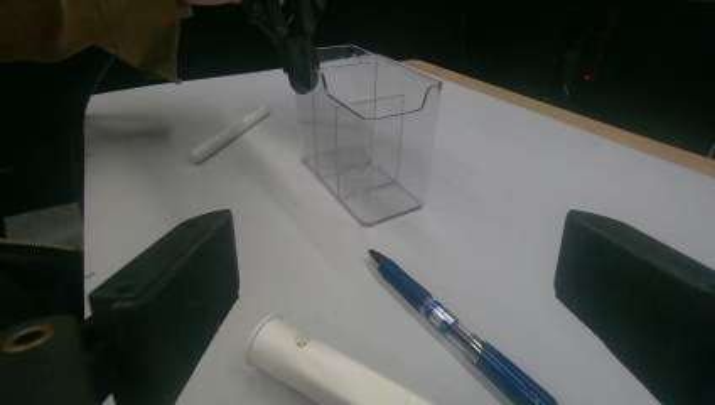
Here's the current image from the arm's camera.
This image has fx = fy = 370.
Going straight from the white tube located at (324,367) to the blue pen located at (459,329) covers 7.7 cm.
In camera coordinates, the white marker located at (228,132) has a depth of 39.7 cm.
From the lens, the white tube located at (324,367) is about 16.0 cm away.
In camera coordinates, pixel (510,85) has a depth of 155.3 cm.
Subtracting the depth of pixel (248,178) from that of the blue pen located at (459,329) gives -14.4 cm.
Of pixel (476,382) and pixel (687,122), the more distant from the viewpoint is pixel (687,122).
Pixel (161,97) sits 52.0 cm from the camera.
